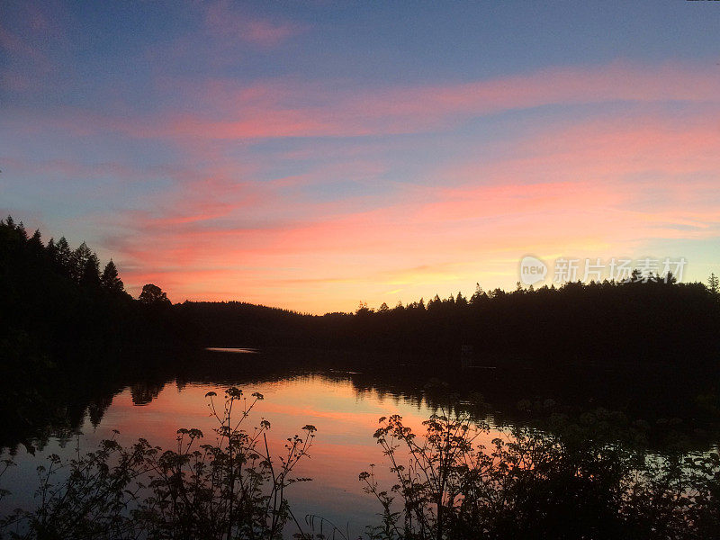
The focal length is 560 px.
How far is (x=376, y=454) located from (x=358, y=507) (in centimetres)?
851

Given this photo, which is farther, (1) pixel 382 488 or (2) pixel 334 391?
(2) pixel 334 391

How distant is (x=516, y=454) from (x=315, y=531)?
6.69 metres

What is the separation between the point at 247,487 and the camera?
9.26 meters

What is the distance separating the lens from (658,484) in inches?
379

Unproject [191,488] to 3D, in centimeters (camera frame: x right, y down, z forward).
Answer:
(-277, 358, 912)

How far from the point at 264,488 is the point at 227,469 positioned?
25.7 feet

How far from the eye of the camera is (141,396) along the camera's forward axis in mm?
42531

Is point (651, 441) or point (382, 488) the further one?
point (651, 441)

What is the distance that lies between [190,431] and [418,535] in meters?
4.40

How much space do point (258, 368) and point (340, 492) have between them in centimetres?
6262

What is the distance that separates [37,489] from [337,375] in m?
58.9

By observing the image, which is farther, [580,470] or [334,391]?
[334,391]

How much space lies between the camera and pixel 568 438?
29.7ft

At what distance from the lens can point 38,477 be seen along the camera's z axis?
16938mm

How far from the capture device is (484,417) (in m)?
34.0

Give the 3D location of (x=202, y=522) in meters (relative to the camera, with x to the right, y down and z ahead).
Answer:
(-2.42, 3.87, 8.53)

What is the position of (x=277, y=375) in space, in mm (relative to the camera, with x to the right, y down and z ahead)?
(-10020, 12868, 67750)

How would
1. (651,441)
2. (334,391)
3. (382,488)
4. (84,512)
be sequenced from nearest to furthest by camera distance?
1. (84,512)
2. (382,488)
3. (651,441)
4. (334,391)

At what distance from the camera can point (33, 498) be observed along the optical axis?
15.4 m

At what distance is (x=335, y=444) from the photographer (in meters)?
26.9

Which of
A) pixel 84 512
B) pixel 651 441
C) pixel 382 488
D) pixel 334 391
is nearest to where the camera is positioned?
pixel 84 512

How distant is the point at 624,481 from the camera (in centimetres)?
992
